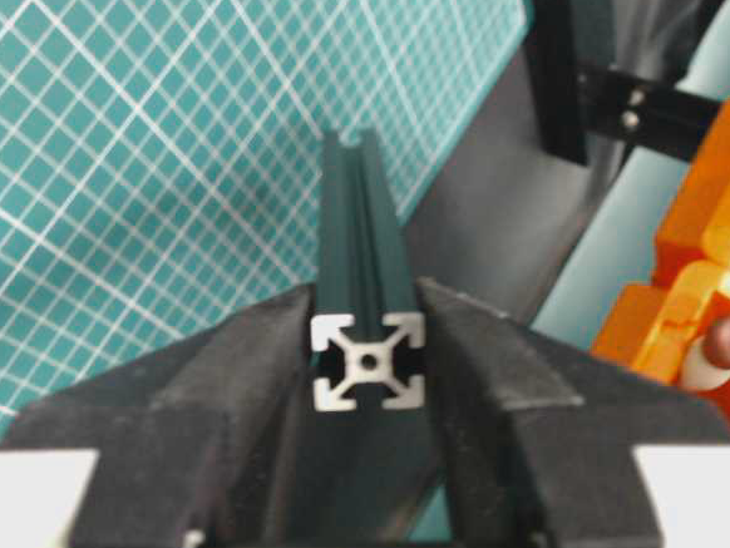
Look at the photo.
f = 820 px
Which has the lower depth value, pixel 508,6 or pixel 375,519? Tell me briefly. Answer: Pixel 508,6, I think.
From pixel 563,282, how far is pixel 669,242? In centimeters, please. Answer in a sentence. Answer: The distance is about 35.8 centimetres.
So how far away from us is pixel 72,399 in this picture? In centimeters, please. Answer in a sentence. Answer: Pixel 72,399 sits about 8.5 centimetres away.
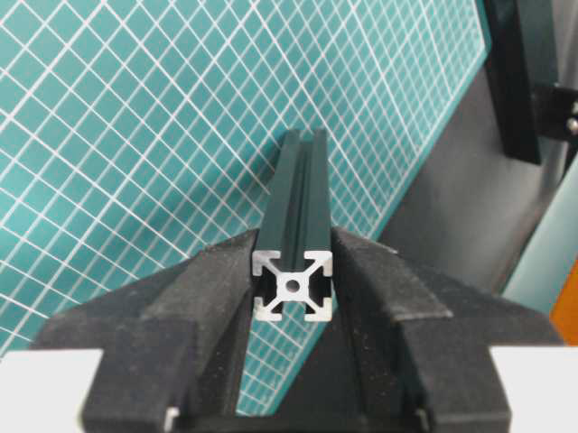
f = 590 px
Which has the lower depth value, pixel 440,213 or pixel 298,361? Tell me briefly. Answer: Pixel 298,361, I think.
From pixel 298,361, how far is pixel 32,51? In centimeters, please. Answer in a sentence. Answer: The distance is about 23.9 centimetres.
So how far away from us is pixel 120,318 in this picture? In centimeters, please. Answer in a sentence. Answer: Pixel 120,318 sits about 8.3 centimetres away.
